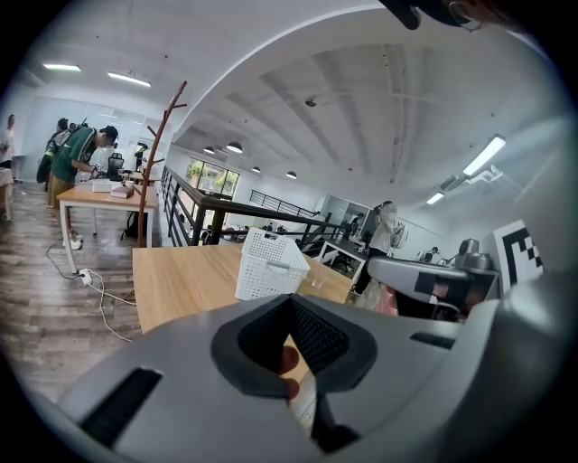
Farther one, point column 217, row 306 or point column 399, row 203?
point column 399, row 203

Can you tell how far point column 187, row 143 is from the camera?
around 4.55 m

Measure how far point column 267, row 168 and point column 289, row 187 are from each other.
around 1.55 m

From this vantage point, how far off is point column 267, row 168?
around 6.77 m

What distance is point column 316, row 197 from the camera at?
around 6.48 m

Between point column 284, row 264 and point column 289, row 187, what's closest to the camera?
point column 284, row 264

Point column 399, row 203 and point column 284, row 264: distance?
around 6.25 m

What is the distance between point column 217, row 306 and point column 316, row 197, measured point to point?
around 6.53 m

